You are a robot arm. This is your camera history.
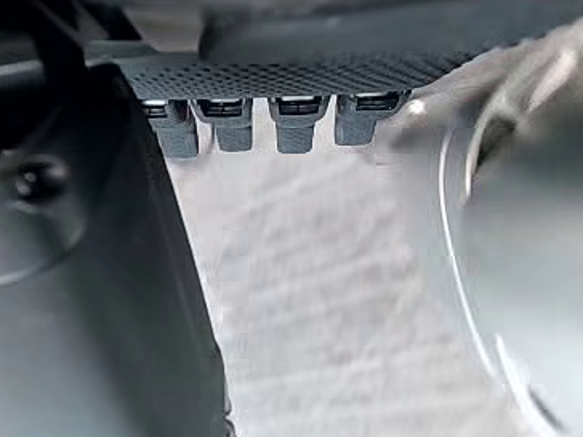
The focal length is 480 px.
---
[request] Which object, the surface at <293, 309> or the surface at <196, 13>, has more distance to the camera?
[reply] The surface at <293, 309>
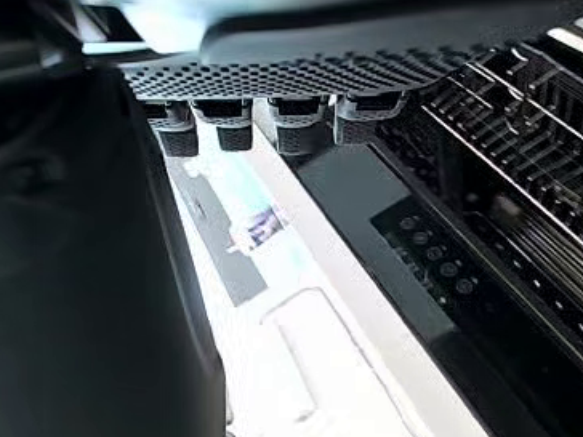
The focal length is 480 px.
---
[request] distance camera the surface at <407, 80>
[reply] 90 mm
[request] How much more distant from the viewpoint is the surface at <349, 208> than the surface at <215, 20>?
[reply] 566 mm
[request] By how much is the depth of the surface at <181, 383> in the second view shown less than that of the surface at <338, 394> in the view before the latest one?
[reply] 741 mm
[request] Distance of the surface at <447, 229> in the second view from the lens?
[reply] 570 mm
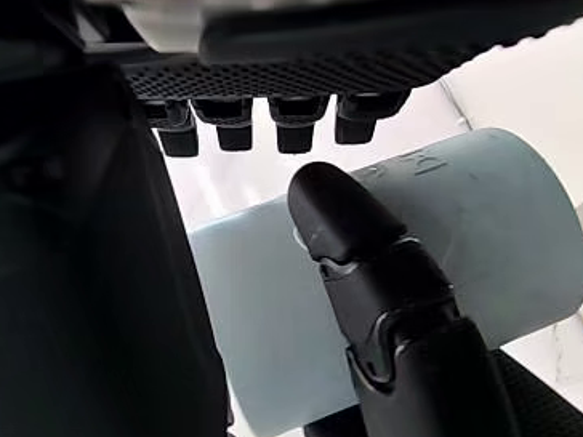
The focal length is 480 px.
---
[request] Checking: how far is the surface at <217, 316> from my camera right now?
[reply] 137 mm
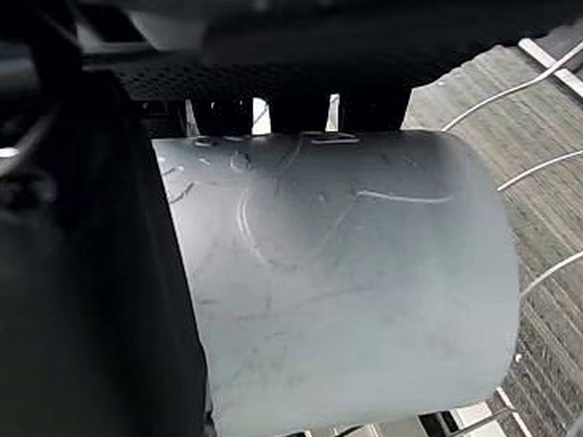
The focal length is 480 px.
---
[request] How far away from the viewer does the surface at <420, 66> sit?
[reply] 83 mm
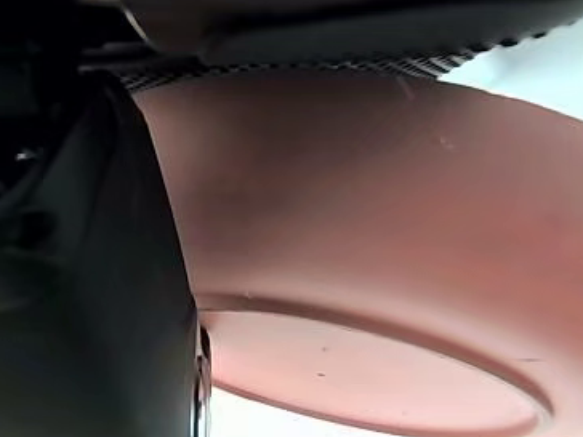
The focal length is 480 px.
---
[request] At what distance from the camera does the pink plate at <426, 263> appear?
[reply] 84 mm
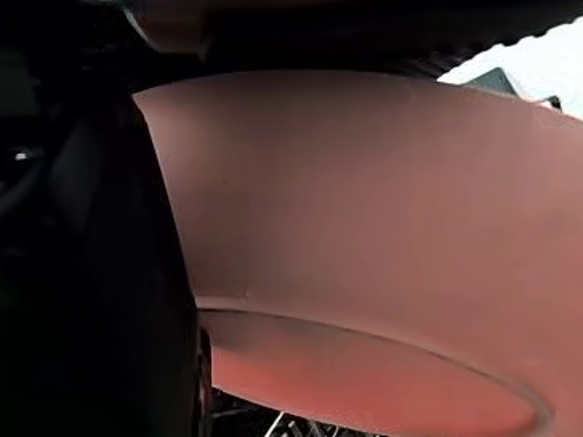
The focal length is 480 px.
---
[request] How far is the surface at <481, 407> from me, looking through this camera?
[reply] 130 mm
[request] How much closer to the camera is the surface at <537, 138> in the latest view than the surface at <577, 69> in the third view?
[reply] 227 mm
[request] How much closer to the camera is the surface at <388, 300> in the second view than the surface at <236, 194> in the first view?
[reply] 264 mm
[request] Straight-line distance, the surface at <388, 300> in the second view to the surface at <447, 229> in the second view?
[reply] 132 mm
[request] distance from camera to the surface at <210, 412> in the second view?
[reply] 69 mm
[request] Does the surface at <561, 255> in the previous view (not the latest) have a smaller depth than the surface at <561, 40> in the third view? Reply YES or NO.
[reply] YES
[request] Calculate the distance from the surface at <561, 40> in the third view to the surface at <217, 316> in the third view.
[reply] 288 mm
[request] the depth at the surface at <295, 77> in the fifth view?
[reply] 82 mm
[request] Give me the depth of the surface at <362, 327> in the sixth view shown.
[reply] 80 mm
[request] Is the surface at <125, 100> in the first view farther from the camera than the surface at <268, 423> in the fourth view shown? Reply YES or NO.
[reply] NO
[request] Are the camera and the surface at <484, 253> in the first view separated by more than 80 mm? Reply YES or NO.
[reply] YES
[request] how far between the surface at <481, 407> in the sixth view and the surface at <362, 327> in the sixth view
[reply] 71 mm
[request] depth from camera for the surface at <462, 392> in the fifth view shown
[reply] 142 mm
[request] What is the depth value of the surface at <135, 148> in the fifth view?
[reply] 62 mm
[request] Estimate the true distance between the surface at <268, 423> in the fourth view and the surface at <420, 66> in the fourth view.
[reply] 68 mm
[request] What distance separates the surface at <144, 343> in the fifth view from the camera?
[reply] 64 mm
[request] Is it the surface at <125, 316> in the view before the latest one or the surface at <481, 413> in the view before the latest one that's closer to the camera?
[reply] The surface at <125, 316> in the view before the latest one
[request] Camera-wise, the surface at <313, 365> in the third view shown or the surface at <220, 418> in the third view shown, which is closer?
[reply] The surface at <220, 418> in the third view shown
